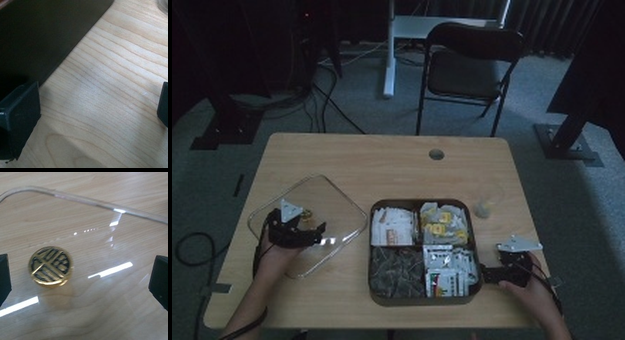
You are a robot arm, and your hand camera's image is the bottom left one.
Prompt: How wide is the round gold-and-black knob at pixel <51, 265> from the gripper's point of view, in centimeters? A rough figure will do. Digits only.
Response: 3

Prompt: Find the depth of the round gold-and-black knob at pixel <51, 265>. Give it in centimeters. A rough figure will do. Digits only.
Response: 11

